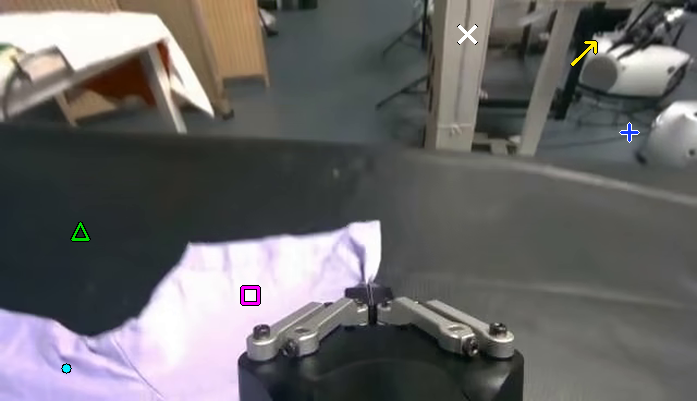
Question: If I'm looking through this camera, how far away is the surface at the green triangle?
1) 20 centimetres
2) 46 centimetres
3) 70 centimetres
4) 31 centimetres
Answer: 4

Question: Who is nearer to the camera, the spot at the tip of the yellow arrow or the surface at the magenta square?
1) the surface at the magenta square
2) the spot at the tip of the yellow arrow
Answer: 1

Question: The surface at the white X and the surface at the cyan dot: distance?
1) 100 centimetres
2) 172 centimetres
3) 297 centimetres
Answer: 1

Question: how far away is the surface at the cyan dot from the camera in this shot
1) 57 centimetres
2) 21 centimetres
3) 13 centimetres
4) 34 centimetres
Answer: 2

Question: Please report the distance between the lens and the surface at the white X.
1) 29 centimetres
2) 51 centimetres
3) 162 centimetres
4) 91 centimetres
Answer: 4

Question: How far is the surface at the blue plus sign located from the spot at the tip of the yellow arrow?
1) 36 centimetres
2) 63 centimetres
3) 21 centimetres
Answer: 2

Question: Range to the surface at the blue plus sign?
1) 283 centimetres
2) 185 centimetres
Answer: 2

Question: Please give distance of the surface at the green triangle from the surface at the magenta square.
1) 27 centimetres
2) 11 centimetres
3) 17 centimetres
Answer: 3

